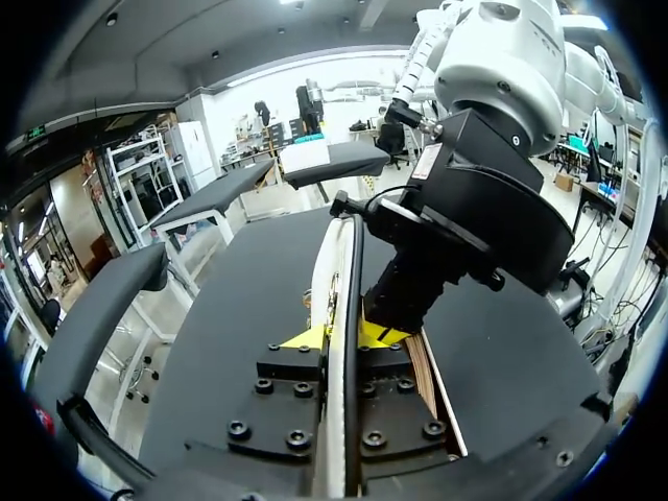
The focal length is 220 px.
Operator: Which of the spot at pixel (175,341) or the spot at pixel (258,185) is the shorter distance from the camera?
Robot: spot at pixel (175,341)
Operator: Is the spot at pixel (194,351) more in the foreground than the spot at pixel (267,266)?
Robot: yep
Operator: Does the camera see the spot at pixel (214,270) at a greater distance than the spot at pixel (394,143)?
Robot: nope
